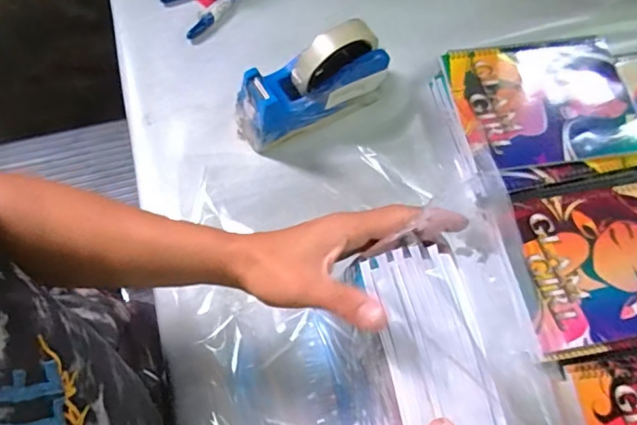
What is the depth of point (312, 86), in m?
0.50
